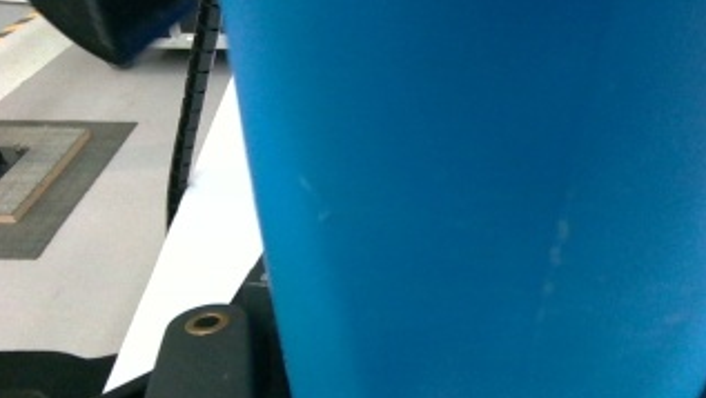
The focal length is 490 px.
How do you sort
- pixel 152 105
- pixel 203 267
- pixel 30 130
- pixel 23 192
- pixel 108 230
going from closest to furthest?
1. pixel 203 267
2. pixel 108 230
3. pixel 23 192
4. pixel 30 130
5. pixel 152 105

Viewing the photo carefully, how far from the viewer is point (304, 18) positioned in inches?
1.46

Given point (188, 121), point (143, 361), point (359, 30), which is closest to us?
point (359, 30)

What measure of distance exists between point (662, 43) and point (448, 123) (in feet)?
0.05

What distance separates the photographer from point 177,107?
1.78 metres

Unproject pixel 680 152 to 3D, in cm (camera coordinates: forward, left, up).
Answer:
(3.6, -2.6, 0.4)

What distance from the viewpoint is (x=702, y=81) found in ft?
0.11

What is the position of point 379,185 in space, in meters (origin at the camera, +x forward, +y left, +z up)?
(0.042, -0.002, 0.001)

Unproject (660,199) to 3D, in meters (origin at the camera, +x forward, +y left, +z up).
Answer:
(0.038, -0.026, 0.000)

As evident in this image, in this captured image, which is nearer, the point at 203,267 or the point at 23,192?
the point at 203,267

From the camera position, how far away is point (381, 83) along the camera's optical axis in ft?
0.12

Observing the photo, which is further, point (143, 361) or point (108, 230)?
point (108, 230)

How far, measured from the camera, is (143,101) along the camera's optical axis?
1821 mm

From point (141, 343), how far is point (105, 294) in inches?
39.71

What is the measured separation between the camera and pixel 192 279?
0.792 feet

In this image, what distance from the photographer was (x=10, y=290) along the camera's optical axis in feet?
3.68

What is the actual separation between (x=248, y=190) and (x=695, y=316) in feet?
0.88

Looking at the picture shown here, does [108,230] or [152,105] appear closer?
[108,230]

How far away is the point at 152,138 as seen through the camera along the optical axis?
1624 mm

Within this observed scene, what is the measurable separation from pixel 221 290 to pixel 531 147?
0.22 meters

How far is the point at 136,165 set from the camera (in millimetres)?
1505

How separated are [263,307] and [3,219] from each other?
4.894 feet

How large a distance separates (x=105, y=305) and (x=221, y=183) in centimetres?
93.1
